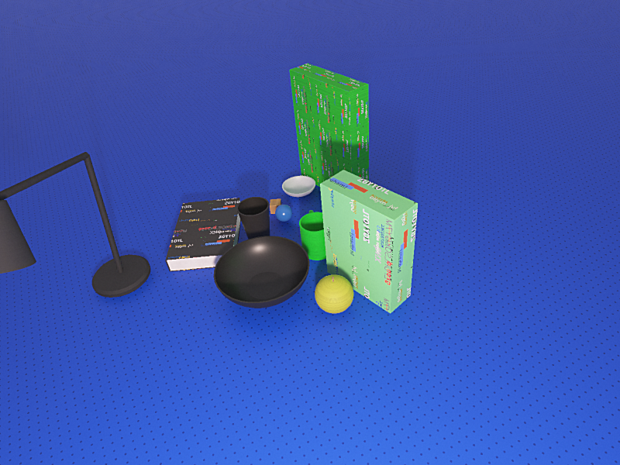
The spot at pixel (x=349, y=149) has a depth from the camera of 96.5 cm.
How much farther the bowl at (x=298, y=186) is than the cup at (x=257, y=221) from the camera: 20.7 cm.
The spot at pixel (x=434, y=122) and the mug at (x=313, y=239) sit about 69.0 cm from each other.
Looking through the camera, the spot at pixel (x=618, y=182) is about 104.6 cm away.
The camera sees the mug at (x=313, y=239) at a depth of 89.2 cm.
Taking the spot at pixel (x=325, y=122) as the reference, the spot at pixel (x=434, y=122) is farther away by 36.9 cm.
A string stretched from the cup at (x=257, y=221) to the book at (x=203, y=234) would measure 13.2 cm.
Measured from the camera, the book at (x=203, y=234) is 97.3 cm away.
